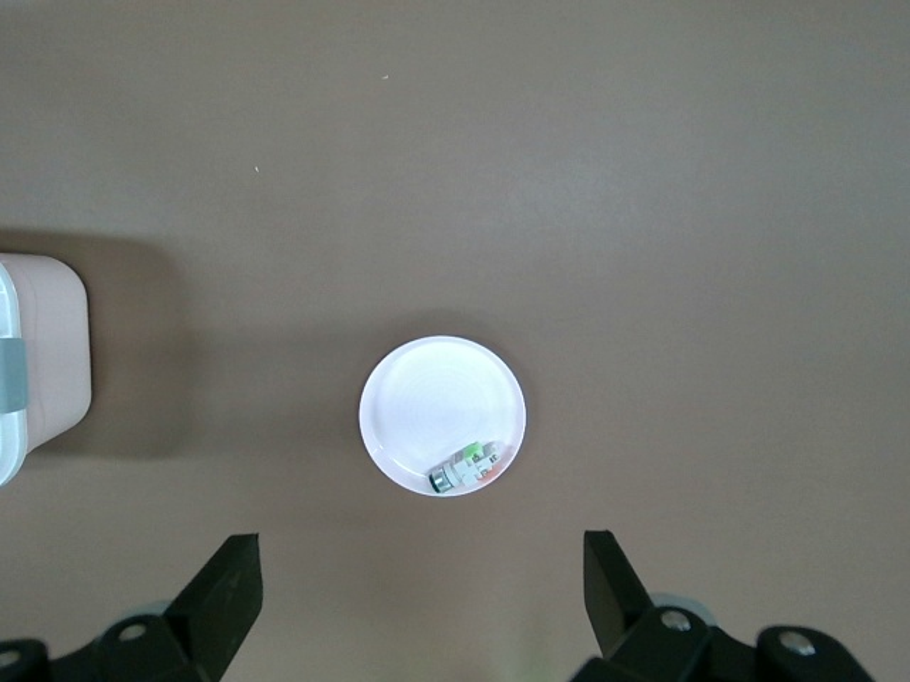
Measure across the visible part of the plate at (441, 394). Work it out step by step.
Real size ≈ 18.5 cm
Opposite edges: (360, 417), (525, 417)
Size in pixels = 525 - 360 = 165 px
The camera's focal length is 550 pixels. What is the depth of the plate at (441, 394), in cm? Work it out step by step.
Distance = focal length × real size / size in pixels = 550 × 18.5 / 165 = 61.7 cm
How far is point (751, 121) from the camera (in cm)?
57.0
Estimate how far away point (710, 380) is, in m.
0.615
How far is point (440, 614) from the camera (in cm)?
66.7
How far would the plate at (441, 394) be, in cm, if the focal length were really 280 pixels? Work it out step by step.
Distance = focal length × real size / size in pixels = 280 × 18.5 / 165 = 31.4 cm
